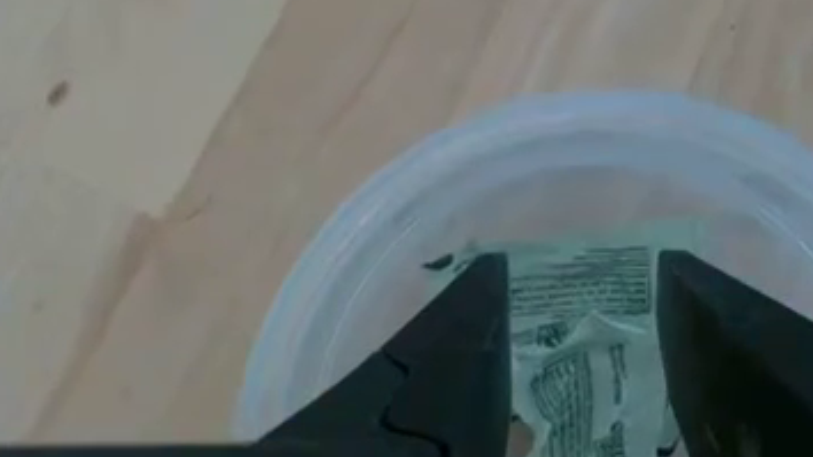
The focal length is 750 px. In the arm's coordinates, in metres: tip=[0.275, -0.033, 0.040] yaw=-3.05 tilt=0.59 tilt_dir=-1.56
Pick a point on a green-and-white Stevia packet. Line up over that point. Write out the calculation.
Green-and-white Stevia packet: pixel (582, 391)
Where the gripper would land: (545, 293)
Gap right in the picture ≈ 0.005 m
Gap up in the picture ≈ -0.019 m
Picture right, in the arm's axes = (cos(yaw), sin(yaw)) = (cos(-3.05), sin(-3.05)) = (-0.996, -0.091)
Picture up, in the arm's axes = (-sin(yaw), cos(yaw)) = (0.091, -0.996)
Move = gap right · picture right + gap up · picture up = 0.005 · (-0.996, -0.091) + (-0.019) · (0.091, -0.996) = (-0.007, 0.018) m
Goal = tip + move = (0.275, -0.033) + (-0.007, 0.018) = (0.268, -0.015) m
Length of the move = √((-0.007)² + 0.018²) = 0.019 m
Already lined up (within 0.02 m)? 0.019 < 0.02, so yes
